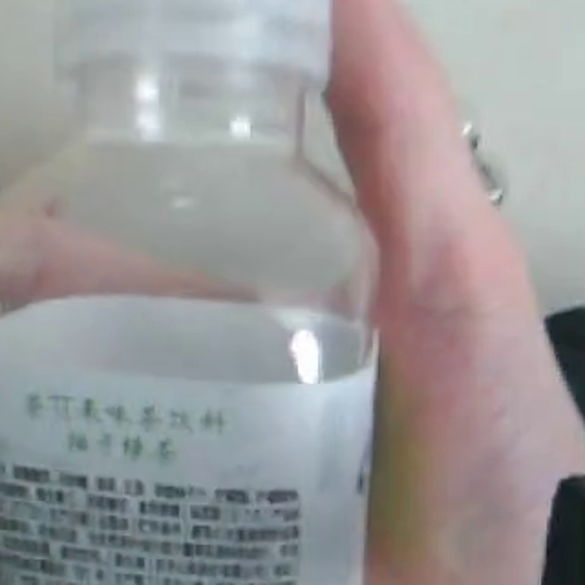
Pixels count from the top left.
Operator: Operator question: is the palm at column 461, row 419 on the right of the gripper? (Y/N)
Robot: Y
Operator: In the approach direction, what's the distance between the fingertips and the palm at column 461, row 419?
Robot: Measured along the approach axis, the fingertips are short of the palm at column 461, row 419 by 0.9 inches.
